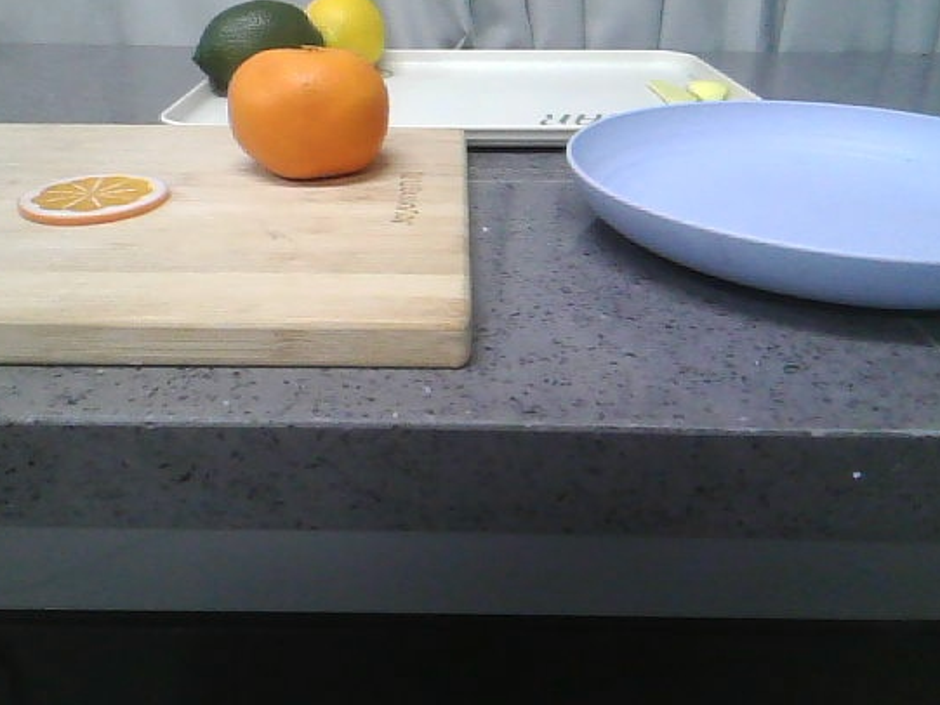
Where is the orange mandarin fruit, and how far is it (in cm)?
(292, 112), 36.7 cm
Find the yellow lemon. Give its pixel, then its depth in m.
(344, 19), 0.644 m
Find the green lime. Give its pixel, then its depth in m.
(240, 30), 0.588 m
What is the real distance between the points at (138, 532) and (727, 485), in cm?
19.0
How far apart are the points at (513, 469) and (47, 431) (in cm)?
13.6
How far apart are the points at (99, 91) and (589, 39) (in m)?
0.49
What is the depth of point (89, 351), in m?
0.27
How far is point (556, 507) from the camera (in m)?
0.26
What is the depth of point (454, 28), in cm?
83.0
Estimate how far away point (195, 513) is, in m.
0.26
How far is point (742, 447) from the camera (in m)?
0.25
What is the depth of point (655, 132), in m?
0.46
